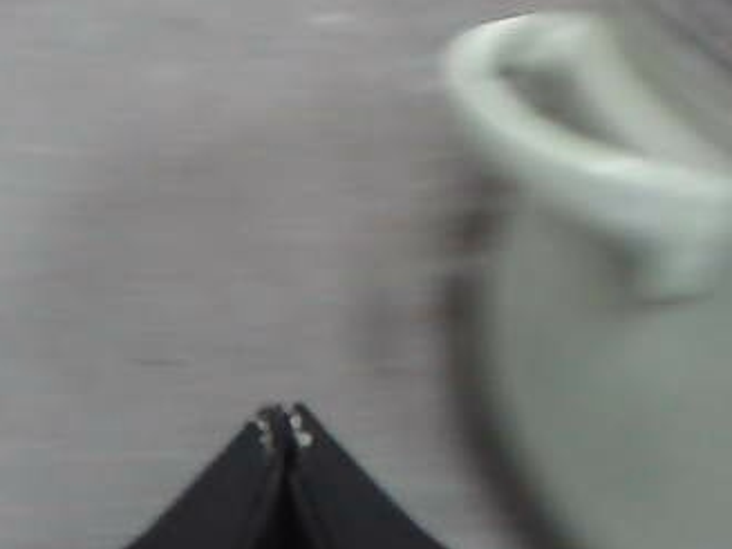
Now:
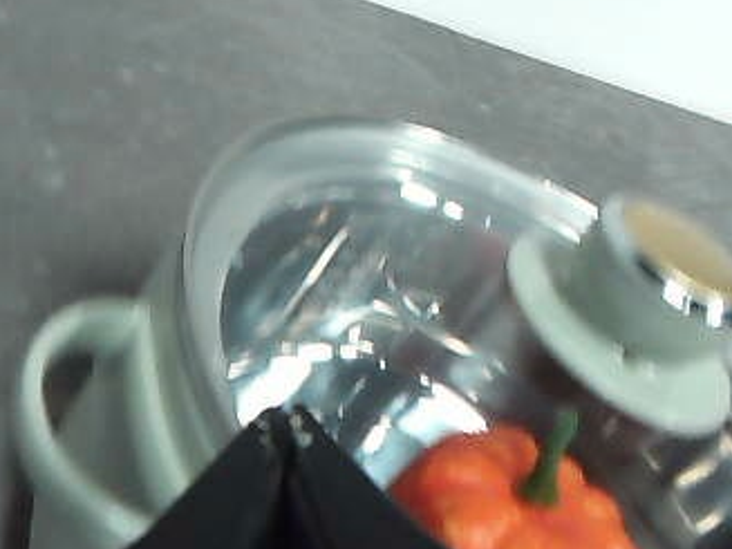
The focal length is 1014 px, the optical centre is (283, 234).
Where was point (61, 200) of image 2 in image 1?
[451, 99]
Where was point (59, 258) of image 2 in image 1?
[462, 146]
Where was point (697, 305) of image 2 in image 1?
out of view
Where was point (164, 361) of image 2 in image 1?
[618, 40]
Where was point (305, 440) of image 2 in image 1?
on the gripper
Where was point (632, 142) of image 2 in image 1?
out of view
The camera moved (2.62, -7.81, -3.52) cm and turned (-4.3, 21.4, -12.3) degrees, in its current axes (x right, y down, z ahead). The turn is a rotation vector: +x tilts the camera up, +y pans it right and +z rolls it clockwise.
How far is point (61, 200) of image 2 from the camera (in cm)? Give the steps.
In image 1: (451, 99)
Lens distortion: small
Without the rotation = (451, 99) rotated by (4.3, -21.4, 12.3) degrees = (104, 18)
Shift in y = 18 - 200 = -182 px
Pixels from centre = 18 - 234 = -216 px
Depth = (focal length * move down - pixels from centre * move ahead) / shift = (1014 * (-7.81) - (-216) * (-3.52)) / (-182) = (-7919.34 - 760.32) / (-182) = -8679.66 / (-182) = 47.7 cm
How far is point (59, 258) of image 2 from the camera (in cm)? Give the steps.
In image 1: (462, 146)
Lens distortion: small
Without the rotation = (462, 146) rotated by (4.3, -21.4, 12.3) degrees = (105, 68)
Shift in y = 68 - 258 = -190 px
Pixels from centre = 68 - 234 = -166 px
Depth = (focal length * move down - pixels from centre * move ahead) / shift = (1014 * (-7.81) - (-166) * (-3.52)) / (-190) = (-7919.34 - 584.32) / (-190) = -8503.66 / (-190) = 44.8 cm
